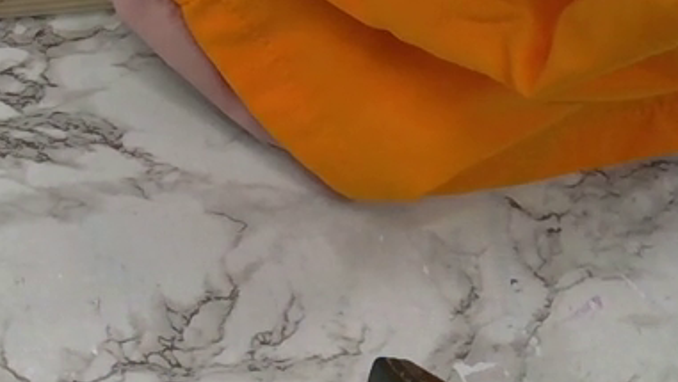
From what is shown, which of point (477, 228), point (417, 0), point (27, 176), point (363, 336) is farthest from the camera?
point (477, 228)

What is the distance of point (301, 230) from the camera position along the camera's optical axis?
1.066ft

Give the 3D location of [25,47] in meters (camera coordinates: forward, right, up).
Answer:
(0.310, -0.130, 0.061)

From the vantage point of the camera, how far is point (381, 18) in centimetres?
26.3

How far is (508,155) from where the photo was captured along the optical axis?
1.051 feet

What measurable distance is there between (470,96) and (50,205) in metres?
0.163

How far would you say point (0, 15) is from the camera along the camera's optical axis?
30.6 centimetres

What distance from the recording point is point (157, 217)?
307 mm

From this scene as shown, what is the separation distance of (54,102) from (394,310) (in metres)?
0.165

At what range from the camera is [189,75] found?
0.302m

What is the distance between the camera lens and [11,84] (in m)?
0.304

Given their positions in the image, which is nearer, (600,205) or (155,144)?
(155,144)

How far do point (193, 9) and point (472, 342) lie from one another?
0.177 m

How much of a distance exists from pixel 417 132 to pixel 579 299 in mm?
122

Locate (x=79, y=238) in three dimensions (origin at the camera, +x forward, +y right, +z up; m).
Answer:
(0.293, -0.103, -0.018)

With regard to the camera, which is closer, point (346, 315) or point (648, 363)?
point (346, 315)

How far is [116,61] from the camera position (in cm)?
32.2

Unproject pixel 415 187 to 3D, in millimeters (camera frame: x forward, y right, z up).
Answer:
(295, 27, 1)

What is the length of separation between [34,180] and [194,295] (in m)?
0.080

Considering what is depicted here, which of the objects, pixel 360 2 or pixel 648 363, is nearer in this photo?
pixel 360 2

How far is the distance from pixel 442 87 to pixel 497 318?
110 millimetres

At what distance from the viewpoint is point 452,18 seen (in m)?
0.259

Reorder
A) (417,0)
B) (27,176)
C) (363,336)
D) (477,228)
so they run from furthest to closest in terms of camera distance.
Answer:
(477,228), (363,336), (27,176), (417,0)
